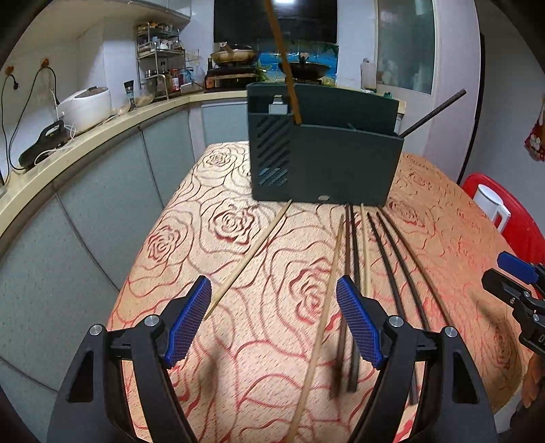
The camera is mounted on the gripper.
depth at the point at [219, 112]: 39.0 inches
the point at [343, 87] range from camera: 50.6 inches
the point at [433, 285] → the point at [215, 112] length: 46.0 inches
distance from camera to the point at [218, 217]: 10.9 inches
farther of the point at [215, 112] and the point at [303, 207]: The point at [215, 112]
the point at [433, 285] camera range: 7.2 inches
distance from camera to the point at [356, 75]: 47.3 inches
